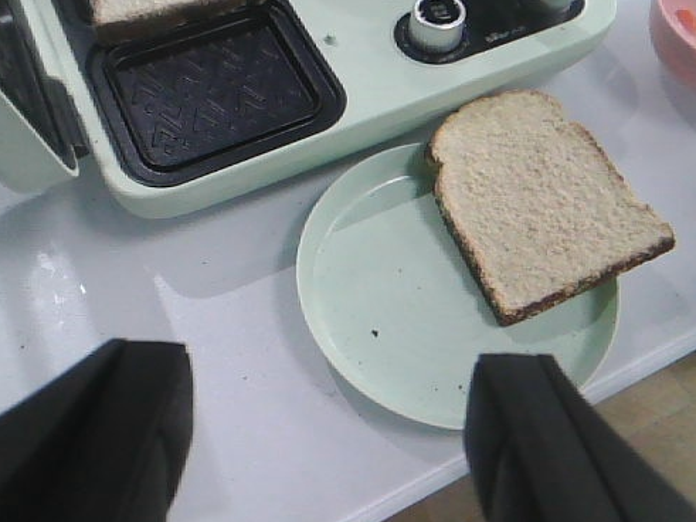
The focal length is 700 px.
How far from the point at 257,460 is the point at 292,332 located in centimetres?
7.4

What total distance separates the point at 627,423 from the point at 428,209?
97.3 cm

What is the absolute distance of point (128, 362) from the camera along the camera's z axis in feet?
0.356

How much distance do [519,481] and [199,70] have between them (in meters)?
0.386

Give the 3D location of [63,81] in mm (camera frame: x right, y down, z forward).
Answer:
(-165, -104, 402)

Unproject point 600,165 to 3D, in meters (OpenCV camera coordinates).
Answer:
(0.156, -0.059, 0.436)

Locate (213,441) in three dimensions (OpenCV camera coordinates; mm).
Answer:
(-72, 97, 378)

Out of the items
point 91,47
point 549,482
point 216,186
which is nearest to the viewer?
point 549,482

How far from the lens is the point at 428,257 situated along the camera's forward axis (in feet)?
1.424

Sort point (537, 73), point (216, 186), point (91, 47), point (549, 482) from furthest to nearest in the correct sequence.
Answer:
point (537, 73) > point (91, 47) > point (216, 186) > point (549, 482)

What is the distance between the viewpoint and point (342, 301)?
413 millimetres

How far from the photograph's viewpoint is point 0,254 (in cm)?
42.4

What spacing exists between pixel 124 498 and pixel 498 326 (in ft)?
1.158

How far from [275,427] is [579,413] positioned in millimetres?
299

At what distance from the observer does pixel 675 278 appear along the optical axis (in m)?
0.439

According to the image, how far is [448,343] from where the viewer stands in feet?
1.336

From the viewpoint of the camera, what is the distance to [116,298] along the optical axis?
41.4 centimetres

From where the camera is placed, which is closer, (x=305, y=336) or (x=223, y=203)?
(x=305, y=336)

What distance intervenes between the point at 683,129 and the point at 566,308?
173 millimetres

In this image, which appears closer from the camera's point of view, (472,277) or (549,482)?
(549,482)

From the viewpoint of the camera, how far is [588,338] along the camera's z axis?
41.2cm

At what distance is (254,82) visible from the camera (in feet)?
1.390

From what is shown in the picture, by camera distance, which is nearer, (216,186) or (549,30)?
(216,186)
